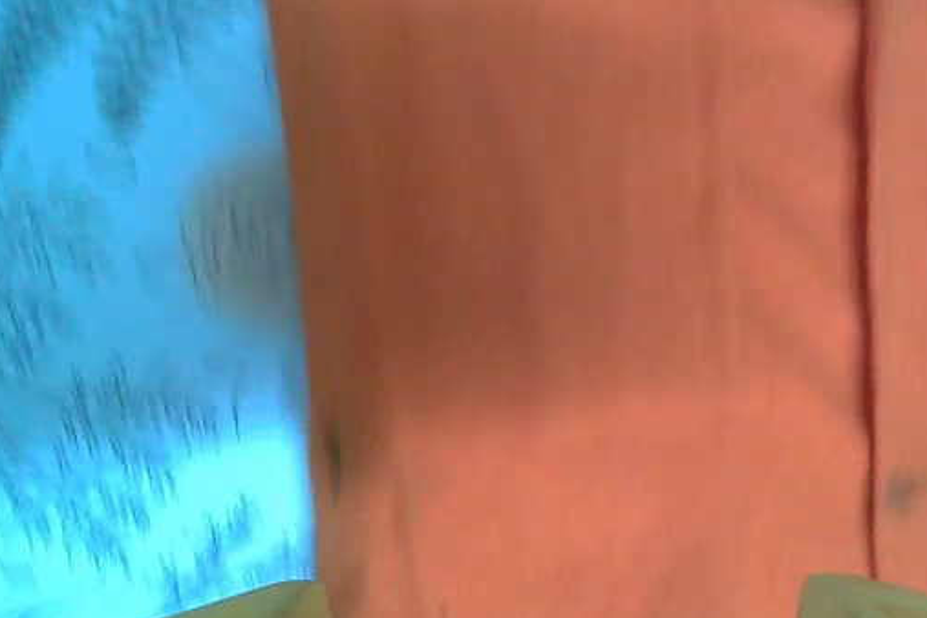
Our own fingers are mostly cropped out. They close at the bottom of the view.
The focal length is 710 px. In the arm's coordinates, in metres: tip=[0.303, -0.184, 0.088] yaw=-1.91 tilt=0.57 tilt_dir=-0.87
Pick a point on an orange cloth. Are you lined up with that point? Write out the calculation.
Orange cloth: pixel (582, 331)
Going straight down, the gripper lands at: (463, 508)
Offset right in the picture: about 0.029 m
Offset up in the picture: about 0.041 m
Picture right, in the arm's axes = (cos(yaw), sin(yaw)) = (cos(-1.91), sin(-1.91)) = (-0.333, -0.943)
Picture up, in the arm's axes = (-sin(yaw), cos(yaw)) = (0.943, -0.333)
Move = offset right * picture right + offset up * picture up = 0.029 * (-0.333, -0.943) + 0.041 * (0.943, -0.333) = (0.029, -0.041) m
Goal = tip + move = (0.303, -0.184) + (0.029, -0.041) = (0.332, -0.225) m
Distance to move = sqrt(0.029^2 + (-0.041)^2) = 0.050 m
Lined up (within 0.02 m)? 0.050 >= 0.02, so no
